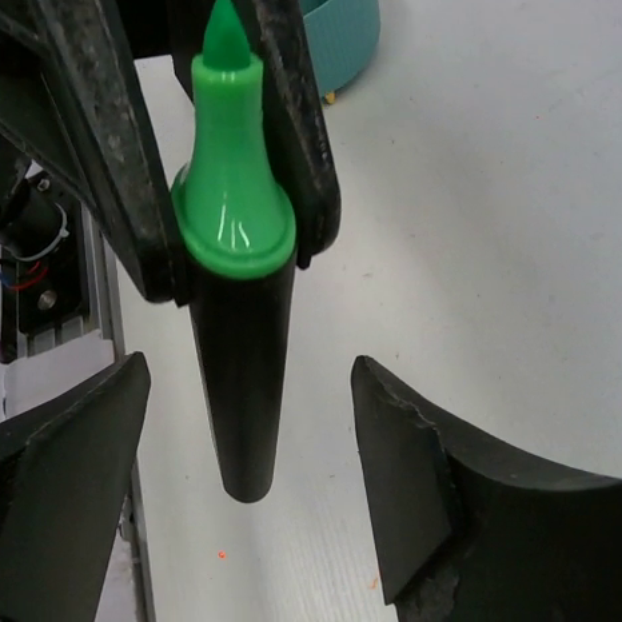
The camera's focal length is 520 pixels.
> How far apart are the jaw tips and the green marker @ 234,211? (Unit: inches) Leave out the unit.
3.4
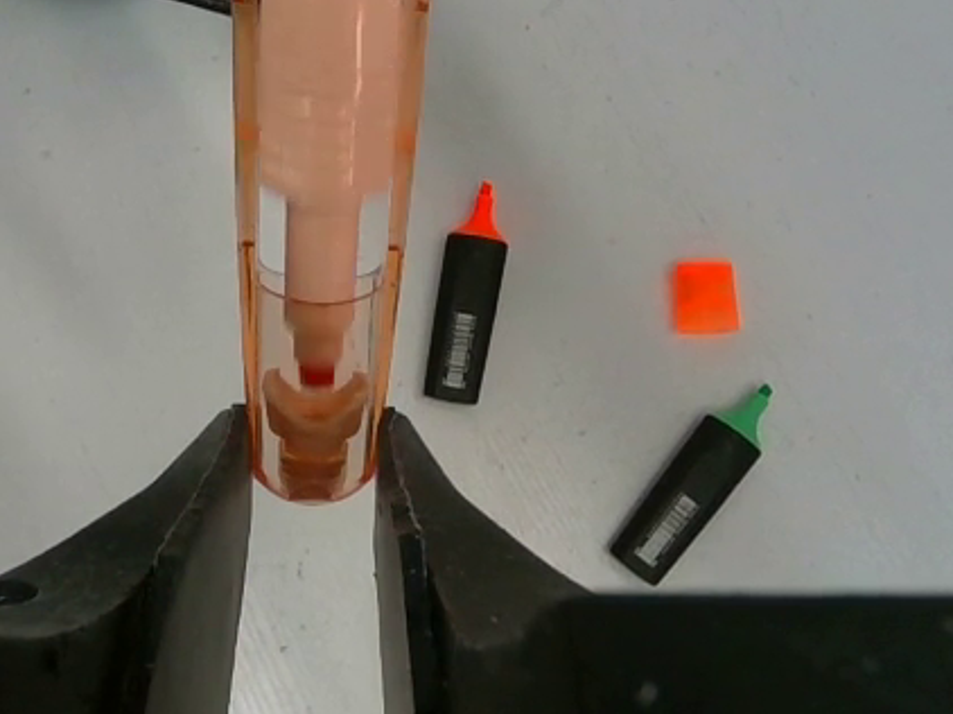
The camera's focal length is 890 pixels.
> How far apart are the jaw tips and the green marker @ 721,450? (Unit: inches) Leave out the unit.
10.8
